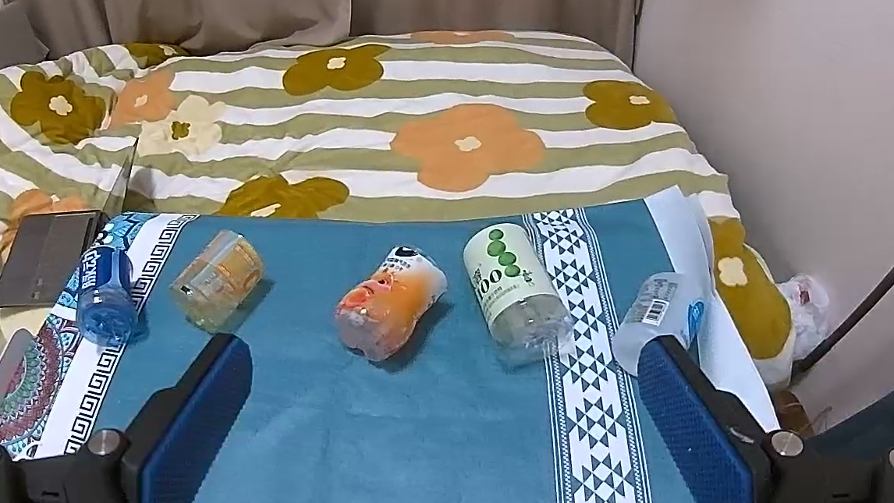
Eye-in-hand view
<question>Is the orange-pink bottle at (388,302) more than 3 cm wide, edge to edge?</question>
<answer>yes</answer>
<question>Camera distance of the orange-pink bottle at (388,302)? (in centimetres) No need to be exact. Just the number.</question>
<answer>36</answer>
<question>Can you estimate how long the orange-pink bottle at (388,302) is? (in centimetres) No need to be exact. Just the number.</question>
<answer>10</answer>
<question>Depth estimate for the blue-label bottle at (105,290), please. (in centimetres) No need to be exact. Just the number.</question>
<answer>36</answer>
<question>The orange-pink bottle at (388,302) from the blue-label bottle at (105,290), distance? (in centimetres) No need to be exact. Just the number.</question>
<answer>27</answer>
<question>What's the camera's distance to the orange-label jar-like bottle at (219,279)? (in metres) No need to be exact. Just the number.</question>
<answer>0.38</answer>
